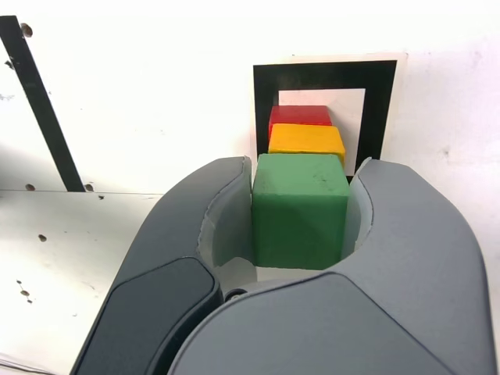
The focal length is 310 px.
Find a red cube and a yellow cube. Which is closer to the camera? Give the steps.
Red cube: at (311, 115), depth ≈ 20.7 cm
Yellow cube: at (291, 138), depth ≈ 17.5 cm
Compare the depths: 17.5 < 20.7
Answer: yellow cube
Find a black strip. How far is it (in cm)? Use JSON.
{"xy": [56, 146], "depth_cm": 27.2}
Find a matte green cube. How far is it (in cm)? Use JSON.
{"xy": [305, 238], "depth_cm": 12.3}
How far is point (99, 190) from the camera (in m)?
0.292
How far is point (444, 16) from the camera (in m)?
0.188
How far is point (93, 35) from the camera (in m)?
0.220
